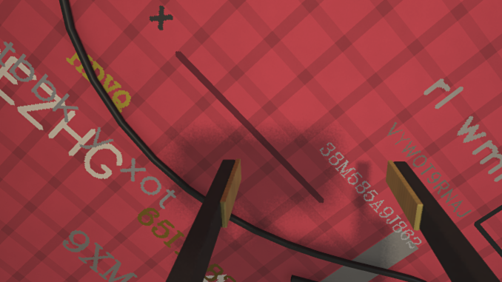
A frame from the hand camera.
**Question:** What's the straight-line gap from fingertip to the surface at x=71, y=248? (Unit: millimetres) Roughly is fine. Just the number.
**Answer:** 195

